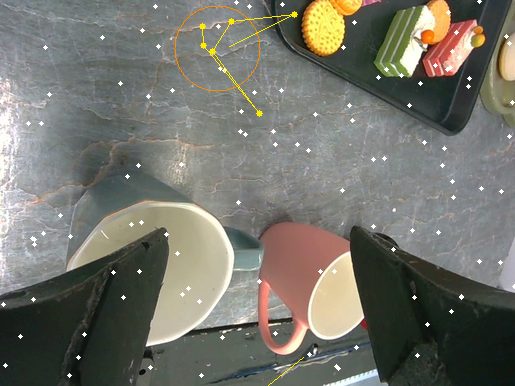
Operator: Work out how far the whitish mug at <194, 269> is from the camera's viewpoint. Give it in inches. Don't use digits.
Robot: eight inches
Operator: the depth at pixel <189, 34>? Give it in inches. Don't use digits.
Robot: ten inches
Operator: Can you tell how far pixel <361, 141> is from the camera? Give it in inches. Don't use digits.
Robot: fifteen inches
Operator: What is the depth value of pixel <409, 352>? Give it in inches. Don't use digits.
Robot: three inches
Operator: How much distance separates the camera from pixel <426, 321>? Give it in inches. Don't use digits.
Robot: three inches
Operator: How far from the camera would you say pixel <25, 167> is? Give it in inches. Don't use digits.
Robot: eight inches
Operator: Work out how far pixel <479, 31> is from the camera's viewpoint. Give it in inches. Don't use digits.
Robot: fourteen inches
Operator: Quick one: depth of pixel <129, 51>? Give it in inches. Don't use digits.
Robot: nine inches
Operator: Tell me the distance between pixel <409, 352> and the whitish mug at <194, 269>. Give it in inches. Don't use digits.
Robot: five inches
